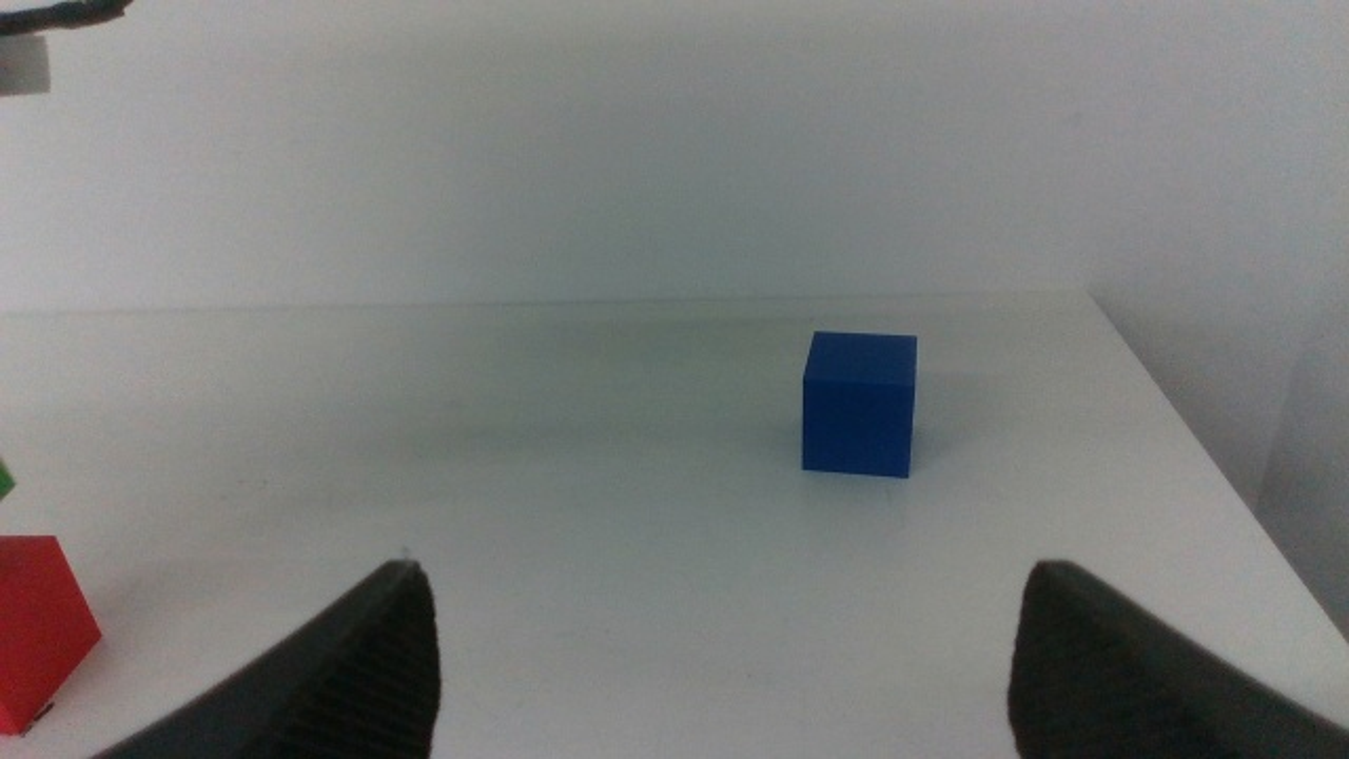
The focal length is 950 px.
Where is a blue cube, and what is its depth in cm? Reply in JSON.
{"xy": [861, 405], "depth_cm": 43.2}
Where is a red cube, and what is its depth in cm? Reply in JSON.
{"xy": [38, 627], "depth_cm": 33.8}
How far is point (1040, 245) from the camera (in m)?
0.62
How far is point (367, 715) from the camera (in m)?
0.10
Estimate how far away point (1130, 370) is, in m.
0.54
